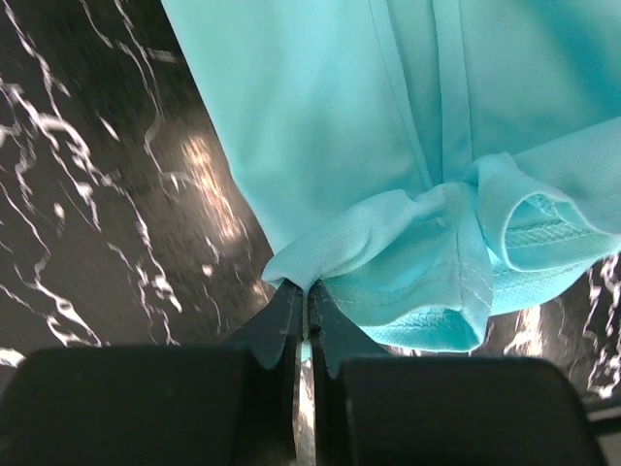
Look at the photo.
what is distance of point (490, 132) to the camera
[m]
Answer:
~0.20m
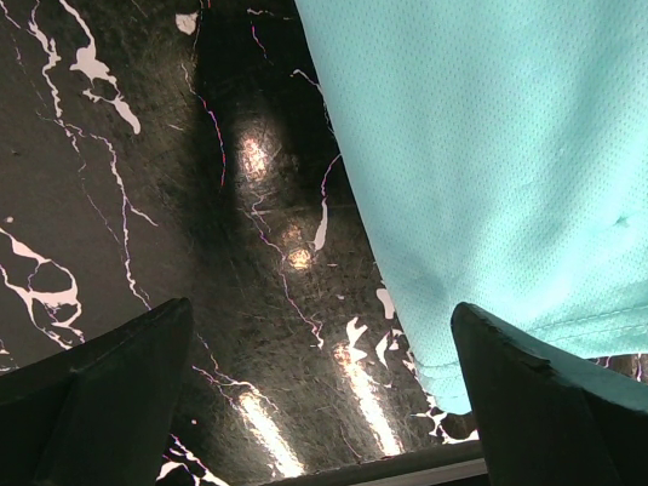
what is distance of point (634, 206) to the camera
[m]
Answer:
~0.14m
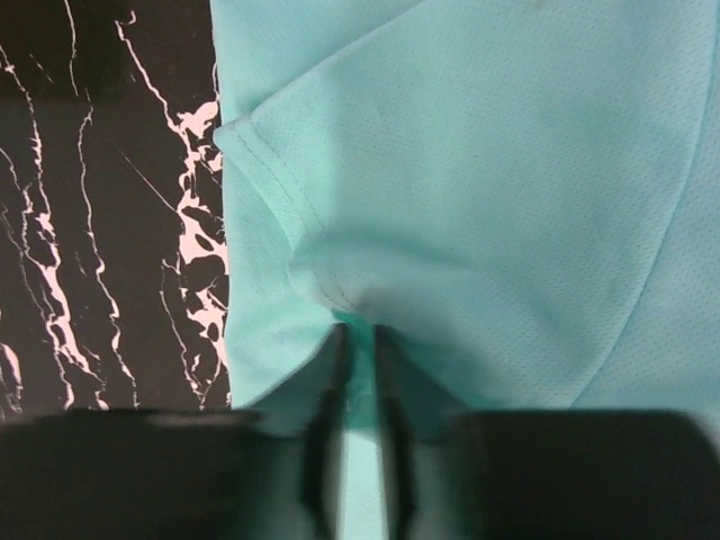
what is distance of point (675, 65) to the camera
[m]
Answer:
~0.10m
